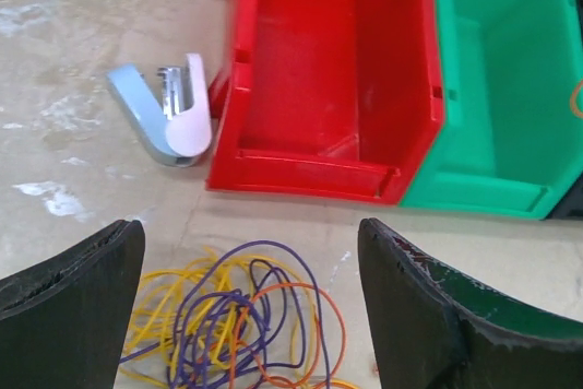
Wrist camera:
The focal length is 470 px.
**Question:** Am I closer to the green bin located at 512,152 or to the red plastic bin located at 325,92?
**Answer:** The red plastic bin

